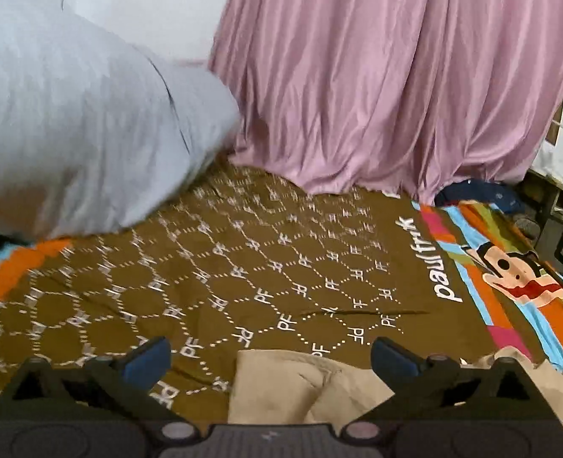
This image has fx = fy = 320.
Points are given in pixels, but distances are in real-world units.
Distance between pixel (136, 434) and pixel (111, 109) please

614 millimeters

Distance between pixel (12, 360) and pixel (28, 169) please

296 millimeters

Distance between pixel (518, 176) and pixel (476, 145) please

281 millimeters

